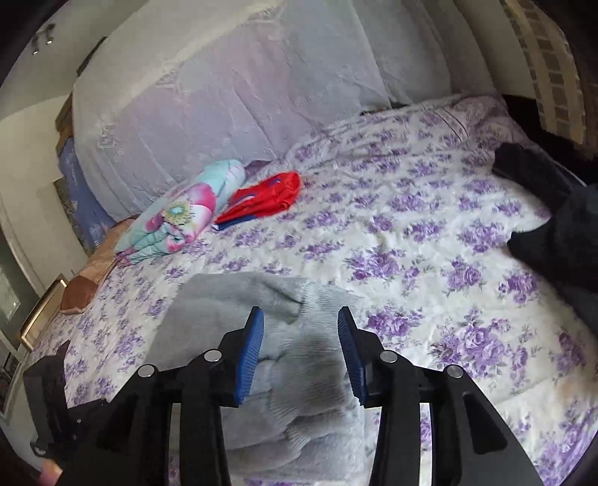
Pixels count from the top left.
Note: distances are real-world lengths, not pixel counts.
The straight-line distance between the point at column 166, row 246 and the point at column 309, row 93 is 25.1 in.
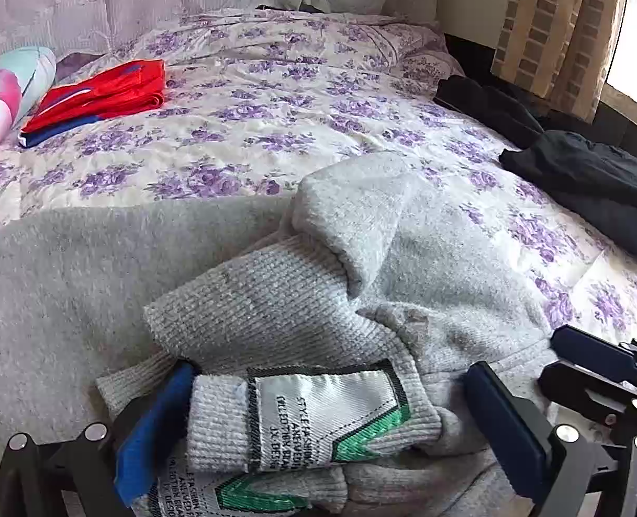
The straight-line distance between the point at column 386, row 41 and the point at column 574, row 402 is 31.0 in.
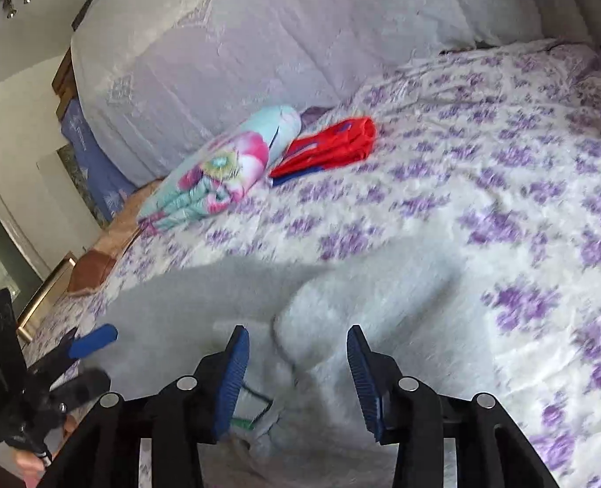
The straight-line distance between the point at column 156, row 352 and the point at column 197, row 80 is 34.7 in.
